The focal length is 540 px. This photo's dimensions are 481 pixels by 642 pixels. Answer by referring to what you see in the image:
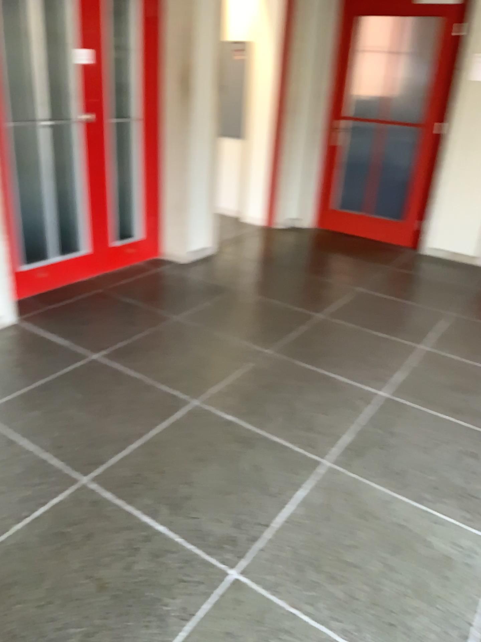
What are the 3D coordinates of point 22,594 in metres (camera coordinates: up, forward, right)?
(-0.81, 1.59, -0.65)

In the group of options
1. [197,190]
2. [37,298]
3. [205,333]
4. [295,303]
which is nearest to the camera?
[205,333]

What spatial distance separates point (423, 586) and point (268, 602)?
51cm

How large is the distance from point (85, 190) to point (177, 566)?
270 cm

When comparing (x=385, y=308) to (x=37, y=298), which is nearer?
(x=37, y=298)

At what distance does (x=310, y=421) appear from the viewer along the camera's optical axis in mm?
2492

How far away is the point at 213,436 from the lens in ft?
7.66

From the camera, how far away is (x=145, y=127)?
4188 millimetres

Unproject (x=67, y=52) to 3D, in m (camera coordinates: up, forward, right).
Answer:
(1.61, 3.26, -1.05)

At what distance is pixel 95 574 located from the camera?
1.67 m

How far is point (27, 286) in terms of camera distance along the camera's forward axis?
3455 mm

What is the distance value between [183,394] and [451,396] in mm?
1375

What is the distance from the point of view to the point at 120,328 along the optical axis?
3.21m

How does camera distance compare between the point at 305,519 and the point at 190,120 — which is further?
the point at 190,120

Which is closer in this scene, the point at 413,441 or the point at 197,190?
the point at 413,441

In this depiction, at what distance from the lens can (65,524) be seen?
1.84m

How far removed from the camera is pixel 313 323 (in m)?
3.48

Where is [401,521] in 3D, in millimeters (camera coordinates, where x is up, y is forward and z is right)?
(-737, 1965, 581)

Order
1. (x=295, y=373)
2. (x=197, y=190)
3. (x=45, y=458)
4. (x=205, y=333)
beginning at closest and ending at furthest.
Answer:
(x=45, y=458) → (x=295, y=373) → (x=205, y=333) → (x=197, y=190)

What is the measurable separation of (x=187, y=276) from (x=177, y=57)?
1564mm

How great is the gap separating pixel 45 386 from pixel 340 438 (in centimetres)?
141

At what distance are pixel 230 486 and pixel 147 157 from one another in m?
2.98

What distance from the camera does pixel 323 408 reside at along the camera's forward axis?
259cm
